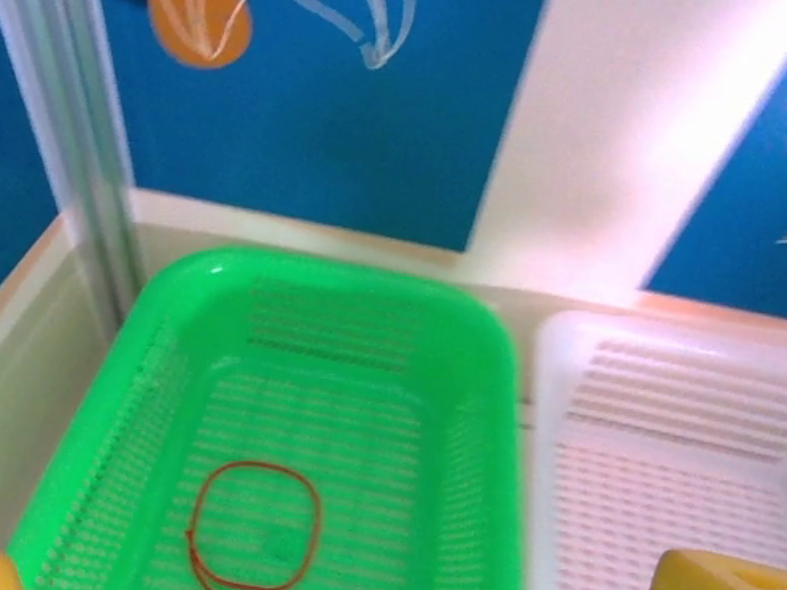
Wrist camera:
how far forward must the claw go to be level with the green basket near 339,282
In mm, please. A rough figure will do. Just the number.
376

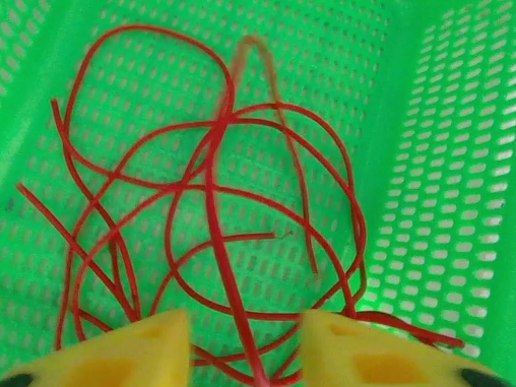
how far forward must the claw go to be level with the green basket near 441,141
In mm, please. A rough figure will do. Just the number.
121

